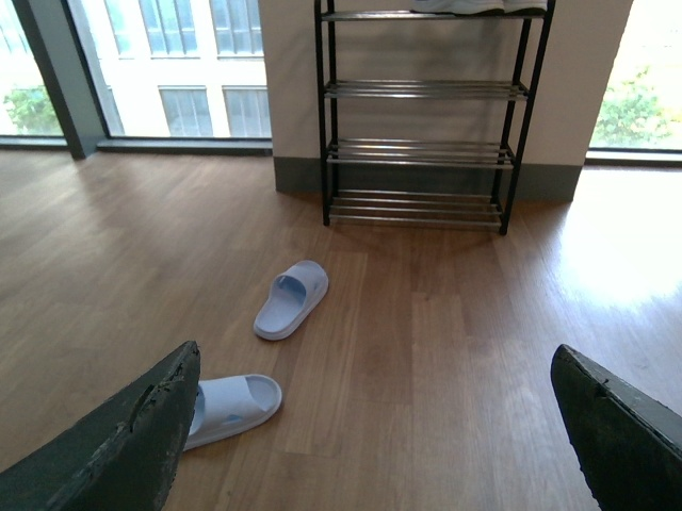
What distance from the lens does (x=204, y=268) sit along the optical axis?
1.051m

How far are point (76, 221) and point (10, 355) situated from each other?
555 mm

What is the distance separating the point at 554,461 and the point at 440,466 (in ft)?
0.558

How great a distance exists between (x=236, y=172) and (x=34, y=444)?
1.116 meters

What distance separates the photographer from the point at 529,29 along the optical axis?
3.436 ft

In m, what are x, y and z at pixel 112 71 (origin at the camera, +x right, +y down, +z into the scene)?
(-0.912, -0.753, 1.674)

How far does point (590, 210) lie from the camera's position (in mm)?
1312

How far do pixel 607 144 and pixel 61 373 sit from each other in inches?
70.55

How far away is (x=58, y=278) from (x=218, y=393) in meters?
0.647

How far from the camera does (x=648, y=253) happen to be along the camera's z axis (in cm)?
110.1

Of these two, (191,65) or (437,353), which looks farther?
(191,65)

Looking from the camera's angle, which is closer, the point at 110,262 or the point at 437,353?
the point at 437,353

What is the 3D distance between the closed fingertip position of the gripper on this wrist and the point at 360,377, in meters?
0.689

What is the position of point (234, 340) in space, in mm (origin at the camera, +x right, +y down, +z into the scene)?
(-212, 159, 844)

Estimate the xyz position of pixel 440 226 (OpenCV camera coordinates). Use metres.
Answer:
(0.290, -0.101, 1.241)

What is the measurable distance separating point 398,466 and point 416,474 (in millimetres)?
28

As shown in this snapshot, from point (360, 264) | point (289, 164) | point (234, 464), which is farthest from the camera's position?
point (289, 164)

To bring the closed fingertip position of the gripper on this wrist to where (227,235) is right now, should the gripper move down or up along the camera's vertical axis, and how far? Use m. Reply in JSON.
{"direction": "up", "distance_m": 0.092}

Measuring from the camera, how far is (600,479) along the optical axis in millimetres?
83

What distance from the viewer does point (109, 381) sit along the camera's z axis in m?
0.763

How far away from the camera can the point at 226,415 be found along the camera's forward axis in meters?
0.639

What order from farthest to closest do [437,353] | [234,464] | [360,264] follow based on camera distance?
[360,264]
[437,353]
[234,464]

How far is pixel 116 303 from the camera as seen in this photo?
0.940m

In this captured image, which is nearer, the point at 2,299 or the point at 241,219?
the point at 2,299

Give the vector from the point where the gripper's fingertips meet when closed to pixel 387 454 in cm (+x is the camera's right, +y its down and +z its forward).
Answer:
(6.2, 27.2, 54.2)

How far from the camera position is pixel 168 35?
5.219 ft

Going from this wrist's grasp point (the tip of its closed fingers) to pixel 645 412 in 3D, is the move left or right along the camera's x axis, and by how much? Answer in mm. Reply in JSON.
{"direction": "right", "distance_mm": 46}
